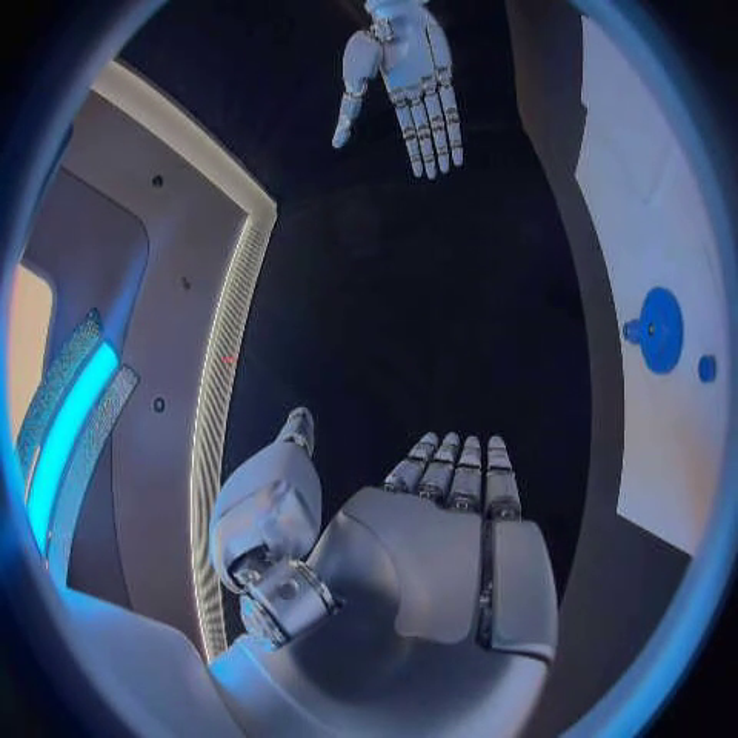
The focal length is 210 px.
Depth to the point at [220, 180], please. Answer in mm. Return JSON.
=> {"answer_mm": 976}
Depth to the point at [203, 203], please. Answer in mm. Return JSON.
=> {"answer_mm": 937}
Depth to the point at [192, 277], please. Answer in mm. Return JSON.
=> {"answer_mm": 1002}
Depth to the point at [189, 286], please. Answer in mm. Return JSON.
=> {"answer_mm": 996}
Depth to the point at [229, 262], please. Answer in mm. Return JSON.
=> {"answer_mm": 1183}
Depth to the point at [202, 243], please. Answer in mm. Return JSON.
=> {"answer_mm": 1002}
